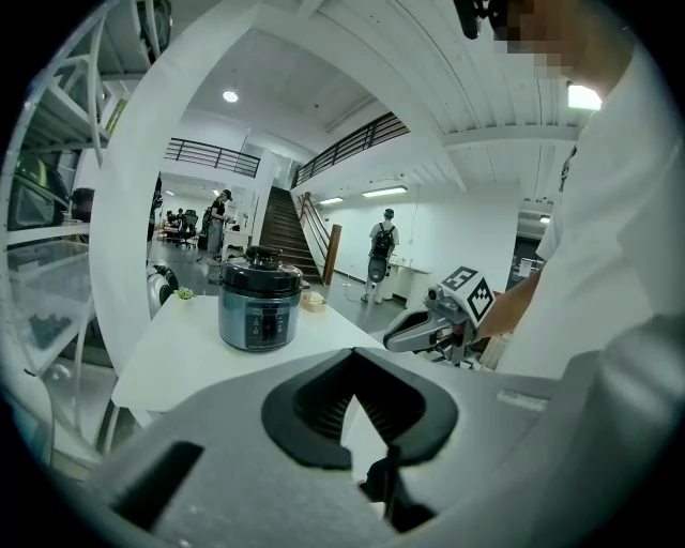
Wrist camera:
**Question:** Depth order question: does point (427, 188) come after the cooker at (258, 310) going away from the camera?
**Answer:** yes

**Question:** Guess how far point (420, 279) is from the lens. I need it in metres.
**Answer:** 2.81

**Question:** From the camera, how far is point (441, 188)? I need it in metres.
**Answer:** 2.82

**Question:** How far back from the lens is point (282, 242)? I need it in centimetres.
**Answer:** 355

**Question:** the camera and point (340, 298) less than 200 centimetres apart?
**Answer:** no

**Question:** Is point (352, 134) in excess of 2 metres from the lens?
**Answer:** yes

